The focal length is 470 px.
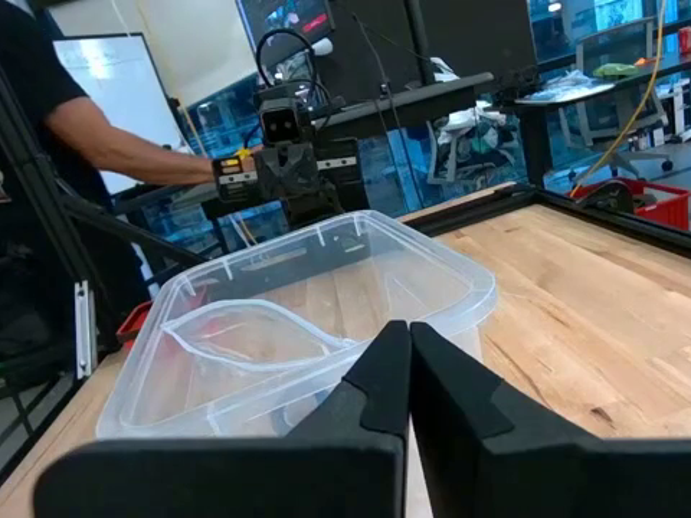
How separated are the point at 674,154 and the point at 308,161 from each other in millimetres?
4045

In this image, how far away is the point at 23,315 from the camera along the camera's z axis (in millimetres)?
789

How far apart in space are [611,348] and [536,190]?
47.5cm

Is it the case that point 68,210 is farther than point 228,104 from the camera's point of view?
No

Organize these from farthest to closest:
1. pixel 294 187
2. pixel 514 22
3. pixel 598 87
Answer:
1. pixel 514 22
2. pixel 598 87
3. pixel 294 187

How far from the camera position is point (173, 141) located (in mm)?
3323

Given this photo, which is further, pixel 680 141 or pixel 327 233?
pixel 680 141

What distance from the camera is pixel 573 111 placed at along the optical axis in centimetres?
316.1

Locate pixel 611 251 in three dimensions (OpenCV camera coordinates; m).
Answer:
(0.314, -0.009, 0.535)

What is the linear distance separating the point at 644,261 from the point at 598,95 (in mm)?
1930

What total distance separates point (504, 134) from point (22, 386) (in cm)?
309.6

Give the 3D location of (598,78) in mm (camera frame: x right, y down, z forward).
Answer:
(1394, -997, 2500)

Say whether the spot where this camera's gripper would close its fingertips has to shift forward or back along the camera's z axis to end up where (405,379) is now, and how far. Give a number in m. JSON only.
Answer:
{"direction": "back", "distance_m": 0.034}

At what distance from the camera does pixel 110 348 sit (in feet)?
2.40

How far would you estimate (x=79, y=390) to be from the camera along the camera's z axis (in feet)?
2.06

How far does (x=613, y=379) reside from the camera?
1.113 feet

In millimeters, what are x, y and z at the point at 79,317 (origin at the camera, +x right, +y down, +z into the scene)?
(-395, 87, 706)

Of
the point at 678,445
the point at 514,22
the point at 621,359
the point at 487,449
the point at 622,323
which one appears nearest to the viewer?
the point at 678,445

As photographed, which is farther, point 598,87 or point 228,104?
point 228,104

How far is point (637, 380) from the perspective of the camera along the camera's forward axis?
33.0cm

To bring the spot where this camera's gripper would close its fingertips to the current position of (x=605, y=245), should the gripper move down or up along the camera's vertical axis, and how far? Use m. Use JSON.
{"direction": "up", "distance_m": 0.036}

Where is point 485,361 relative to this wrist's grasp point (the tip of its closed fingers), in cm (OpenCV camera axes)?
(11.0, 7.3, 30.2)

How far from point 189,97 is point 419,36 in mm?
2553

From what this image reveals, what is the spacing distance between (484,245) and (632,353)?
32.8cm

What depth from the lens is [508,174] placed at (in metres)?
3.11

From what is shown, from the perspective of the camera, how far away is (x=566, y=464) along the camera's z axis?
0.04 m

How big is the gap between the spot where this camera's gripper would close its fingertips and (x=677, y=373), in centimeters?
31.8
